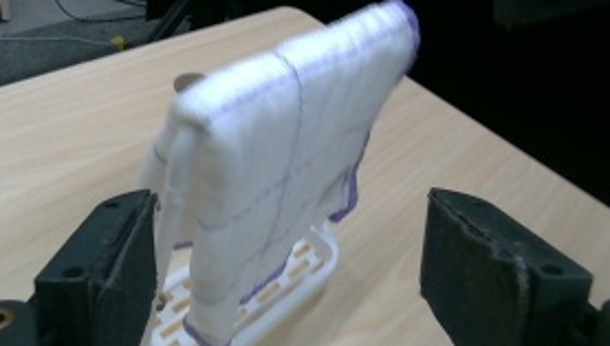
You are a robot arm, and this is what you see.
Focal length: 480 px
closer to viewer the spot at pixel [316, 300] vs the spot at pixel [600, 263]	the spot at pixel [316, 300]
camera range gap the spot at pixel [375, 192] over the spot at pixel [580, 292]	36 cm
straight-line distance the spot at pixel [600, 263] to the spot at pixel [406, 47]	36 cm
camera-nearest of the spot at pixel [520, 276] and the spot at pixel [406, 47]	the spot at pixel [520, 276]
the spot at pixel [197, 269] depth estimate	17 cm
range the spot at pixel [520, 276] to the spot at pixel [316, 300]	27 cm
